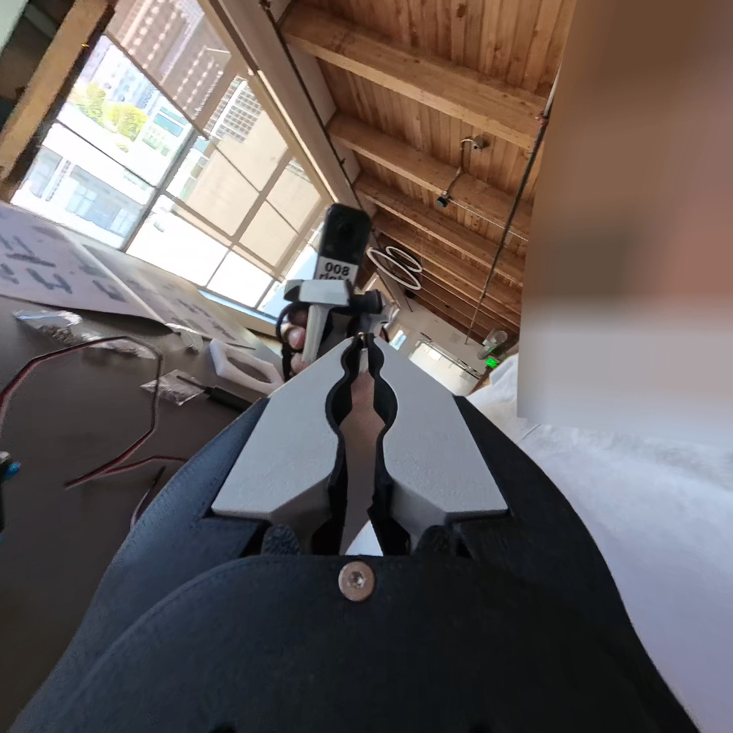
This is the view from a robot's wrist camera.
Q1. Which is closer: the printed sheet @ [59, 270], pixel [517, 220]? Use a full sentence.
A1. In the comparison between the printed sheet @ [59, 270] and pixel [517, 220], the closer to the camera is the printed sheet @ [59, 270].

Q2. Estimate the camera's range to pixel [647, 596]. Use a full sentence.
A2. The picture puts pixel [647, 596] at a depth of 0.13 meters.

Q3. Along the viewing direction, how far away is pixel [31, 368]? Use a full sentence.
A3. Relative to the camera, pixel [31, 368] sits at a depth of 0.23 meters.

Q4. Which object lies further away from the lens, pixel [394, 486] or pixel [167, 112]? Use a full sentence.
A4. Out of pixel [394, 486] and pixel [167, 112], the one further from the camera is pixel [167, 112].

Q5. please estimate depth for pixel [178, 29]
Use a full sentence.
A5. Looking through the camera, pixel [178, 29] is about 2.68 meters away.

